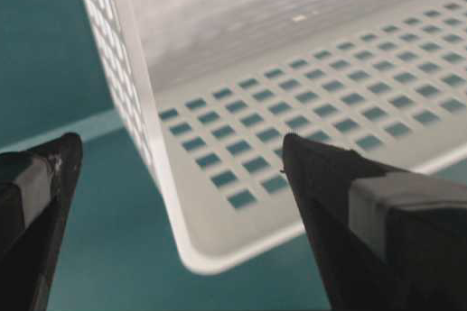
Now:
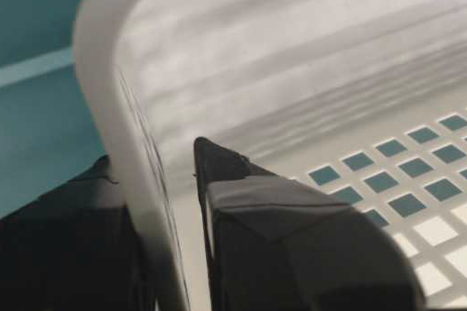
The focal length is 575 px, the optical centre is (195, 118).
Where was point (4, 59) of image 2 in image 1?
[76, 112]
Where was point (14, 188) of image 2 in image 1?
[75, 274]
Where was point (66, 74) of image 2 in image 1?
hidden
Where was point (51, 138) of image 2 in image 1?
[125, 210]
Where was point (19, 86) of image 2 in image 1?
[93, 146]
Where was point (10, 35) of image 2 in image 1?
[87, 80]
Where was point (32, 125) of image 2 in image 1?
[105, 195]
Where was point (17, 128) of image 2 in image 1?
[85, 199]
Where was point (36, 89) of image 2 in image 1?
[114, 149]
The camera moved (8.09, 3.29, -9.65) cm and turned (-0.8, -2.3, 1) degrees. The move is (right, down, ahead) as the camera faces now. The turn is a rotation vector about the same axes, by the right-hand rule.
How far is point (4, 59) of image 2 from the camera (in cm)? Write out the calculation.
In image 1: (76, 112)
Lens distortion: small
With the camera's turn undone = (76, 112) rotated by (0.8, 2.3, -1) degrees = (100, 106)
Disparity in x = 100 - 4 = 96 px
Pixels from centre = 100 - 195 = -95 px
Depth = (focal length · move right - pixels from centre · move ahead) / disparity = (575 · 8.09 - (-95) · (-9.65)) / 96 = (4651.75 - 916.75) / 96 = 3735 / 96 = 38.9 cm
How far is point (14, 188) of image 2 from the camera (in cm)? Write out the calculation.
In image 1: (75, 274)
Lens distortion: small
With the camera's turn undone = (75, 274) rotated by (0.8, 2.3, -1) degrees = (102, 266)
Disparity in x = 102 - 14 = 88 px
Pixels from centre = 102 - 195 = -93 px
Depth = (focal length · move right - pixels from centre · move ahead) / disparity = (575 · 8.09 - (-93) · (-9.65)) / 88 = (4651.75 - 897.45) / 88 = 3754.3 / 88 = 42.7 cm
